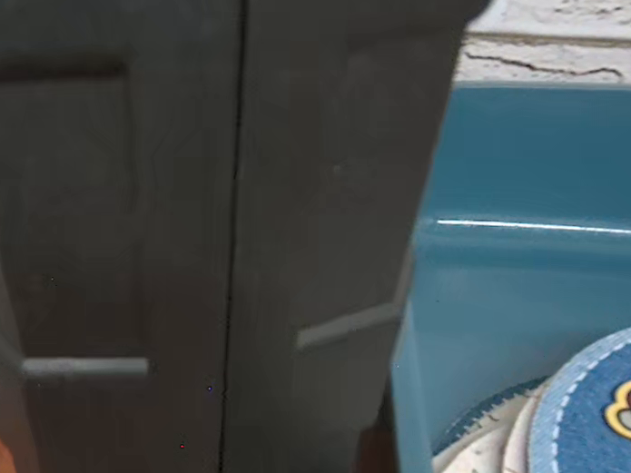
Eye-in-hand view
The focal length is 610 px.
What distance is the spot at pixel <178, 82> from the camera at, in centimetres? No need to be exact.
6 cm
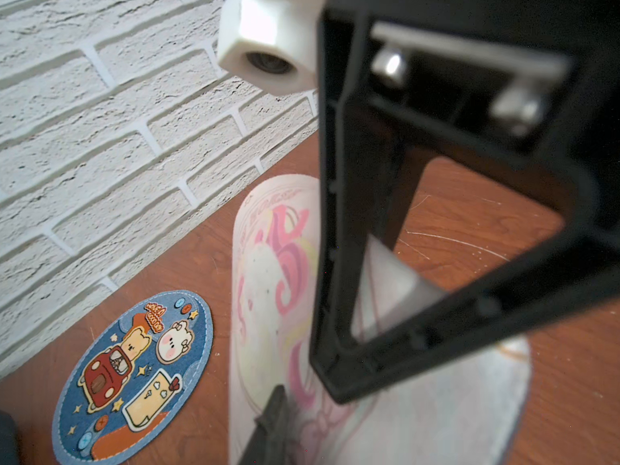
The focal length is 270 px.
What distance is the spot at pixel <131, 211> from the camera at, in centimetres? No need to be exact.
41 cm
